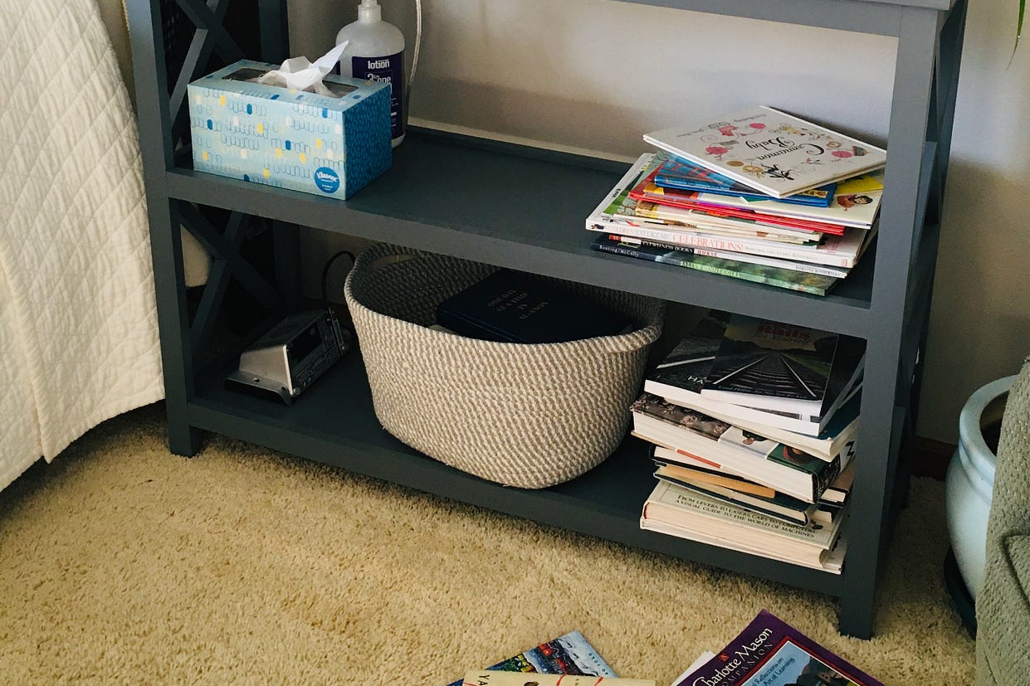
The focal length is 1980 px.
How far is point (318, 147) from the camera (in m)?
2.083
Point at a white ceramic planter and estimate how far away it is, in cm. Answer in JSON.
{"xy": [973, 481], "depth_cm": 191.3}
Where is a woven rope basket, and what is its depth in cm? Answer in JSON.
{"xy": [494, 380], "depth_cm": 204.1}
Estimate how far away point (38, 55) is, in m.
2.120
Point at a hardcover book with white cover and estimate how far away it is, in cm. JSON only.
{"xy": [772, 149], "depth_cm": 202.9}
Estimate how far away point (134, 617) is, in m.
1.991
